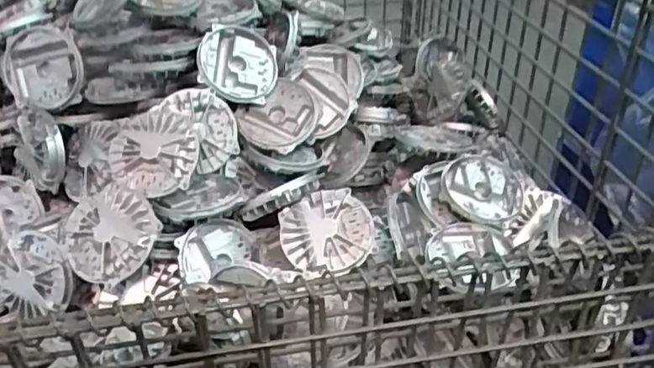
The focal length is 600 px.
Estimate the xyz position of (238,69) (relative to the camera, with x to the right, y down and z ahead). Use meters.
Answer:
(-0.120, -0.155, 0.811)

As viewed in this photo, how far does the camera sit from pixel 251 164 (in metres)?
0.780

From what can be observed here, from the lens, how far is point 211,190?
75.0 cm

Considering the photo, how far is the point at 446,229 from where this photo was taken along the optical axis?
73.4 cm

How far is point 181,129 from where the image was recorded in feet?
2.406

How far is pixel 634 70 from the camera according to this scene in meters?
0.676

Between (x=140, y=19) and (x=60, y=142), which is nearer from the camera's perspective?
(x=60, y=142)

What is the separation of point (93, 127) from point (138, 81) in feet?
0.313

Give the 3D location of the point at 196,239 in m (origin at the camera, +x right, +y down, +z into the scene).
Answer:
(-0.153, 0.064, 0.700)

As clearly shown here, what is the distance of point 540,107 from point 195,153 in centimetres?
50.1

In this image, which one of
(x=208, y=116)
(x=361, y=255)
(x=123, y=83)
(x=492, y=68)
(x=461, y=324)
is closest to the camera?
(x=461, y=324)

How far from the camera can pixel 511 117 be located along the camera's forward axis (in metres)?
0.936

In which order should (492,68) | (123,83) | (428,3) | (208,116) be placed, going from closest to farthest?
1. (208,116)
2. (123,83)
3. (492,68)
4. (428,3)

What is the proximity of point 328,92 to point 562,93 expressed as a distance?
325mm

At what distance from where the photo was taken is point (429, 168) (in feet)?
2.555

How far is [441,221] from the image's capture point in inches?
29.16

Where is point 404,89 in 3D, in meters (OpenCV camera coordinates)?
(0.124, -0.151, 0.955)

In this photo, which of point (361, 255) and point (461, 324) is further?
point (361, 255)

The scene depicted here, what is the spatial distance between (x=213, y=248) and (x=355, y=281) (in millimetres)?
258

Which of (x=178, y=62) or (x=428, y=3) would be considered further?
(x=428, y=3)

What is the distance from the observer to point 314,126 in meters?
0.791

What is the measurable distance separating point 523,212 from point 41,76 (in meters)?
0.698

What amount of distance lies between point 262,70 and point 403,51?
336 millimetres
